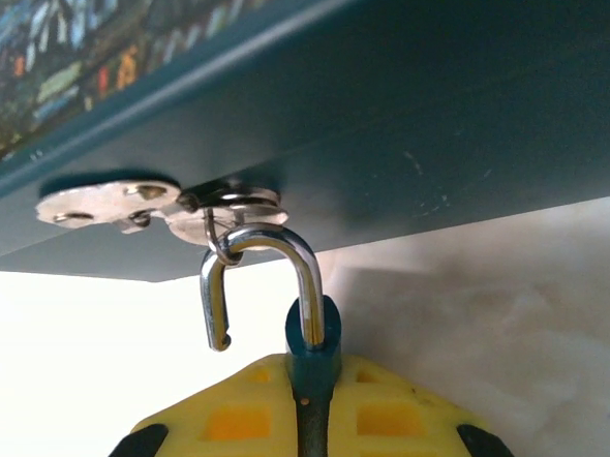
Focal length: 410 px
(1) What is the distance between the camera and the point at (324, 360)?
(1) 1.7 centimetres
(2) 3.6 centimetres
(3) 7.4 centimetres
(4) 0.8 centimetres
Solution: (3) 7.4 centimetres
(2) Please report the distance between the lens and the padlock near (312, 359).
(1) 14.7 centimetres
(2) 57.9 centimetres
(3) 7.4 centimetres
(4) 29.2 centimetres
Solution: (3) 7.4 centimetres
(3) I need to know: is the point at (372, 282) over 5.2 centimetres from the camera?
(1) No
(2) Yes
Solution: (2) Yes
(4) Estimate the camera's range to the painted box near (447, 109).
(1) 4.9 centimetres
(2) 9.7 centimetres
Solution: (1) 4.9 centimetres
